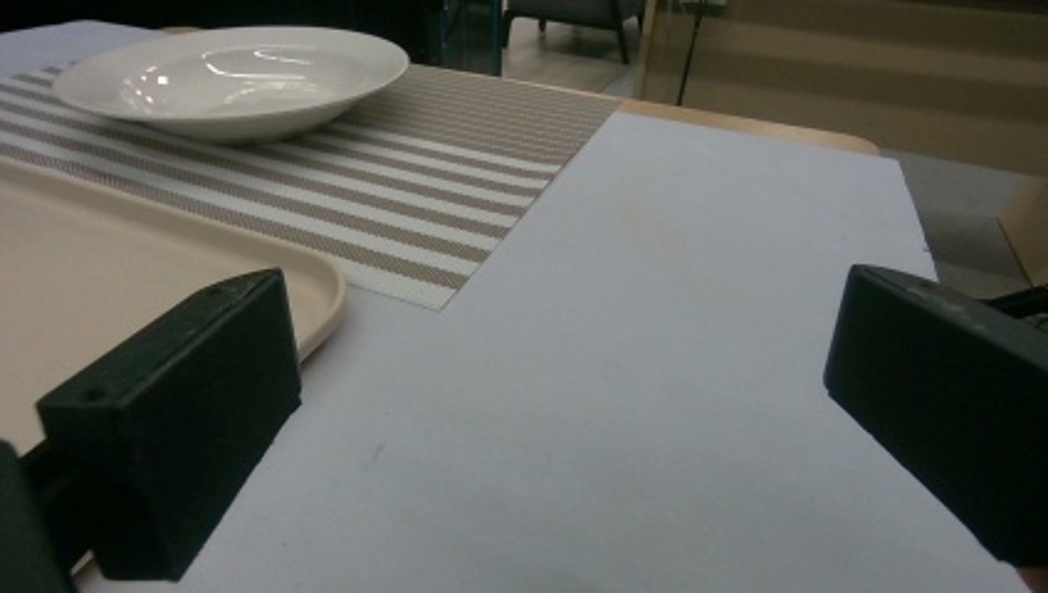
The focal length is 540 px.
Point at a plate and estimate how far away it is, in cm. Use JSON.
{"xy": [245, 82], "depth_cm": 41.1}
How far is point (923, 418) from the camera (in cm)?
7.0
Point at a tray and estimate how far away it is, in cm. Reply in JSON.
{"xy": [107, 253], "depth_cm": 23.6}
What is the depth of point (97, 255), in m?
0.235
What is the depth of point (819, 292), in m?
0.237
